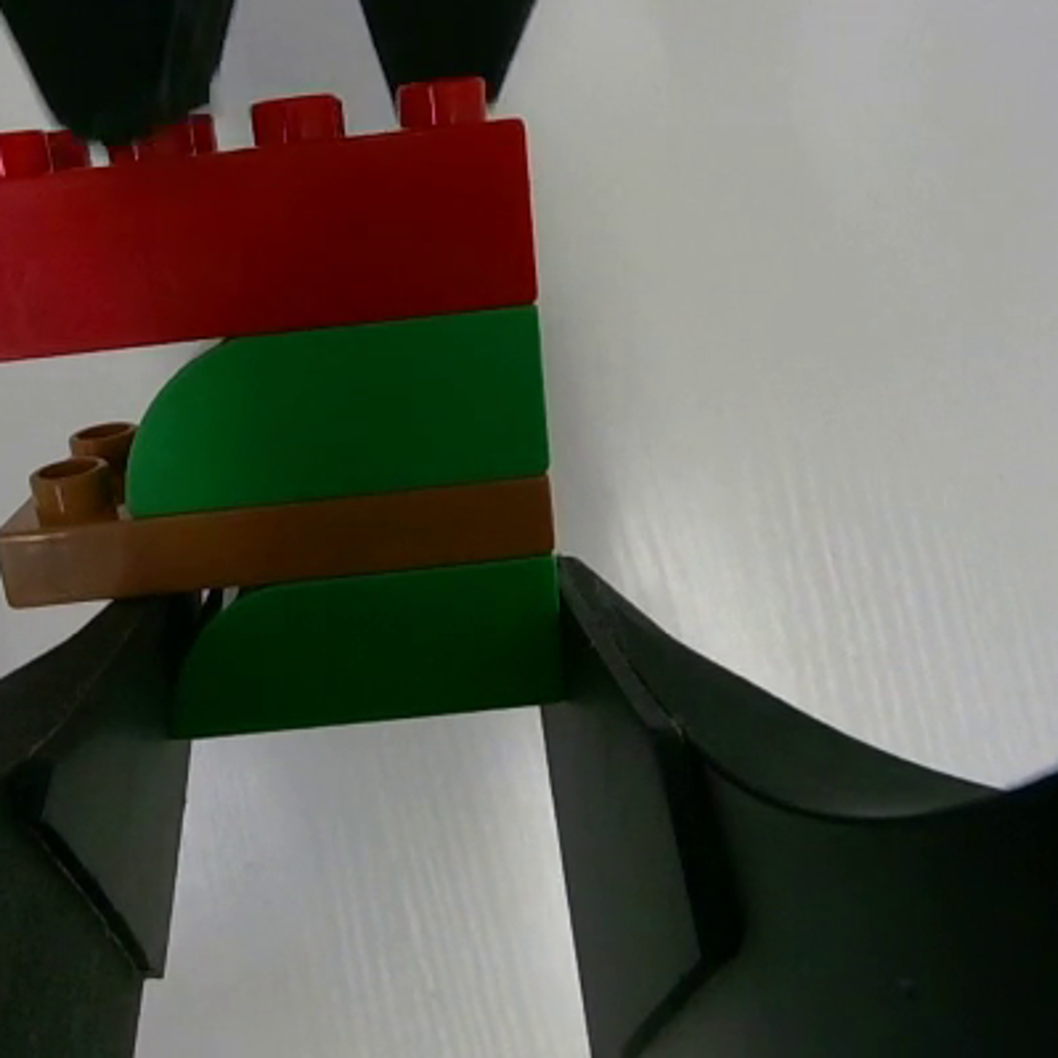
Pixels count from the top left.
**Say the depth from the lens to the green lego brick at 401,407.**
I'd estimate 11.4 cm.

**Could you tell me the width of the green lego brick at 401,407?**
That'd be about 1.8 cm.

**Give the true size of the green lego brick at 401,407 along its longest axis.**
About 4.4 cm, I think.

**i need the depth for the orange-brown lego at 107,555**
Approximately 11.8 cm.

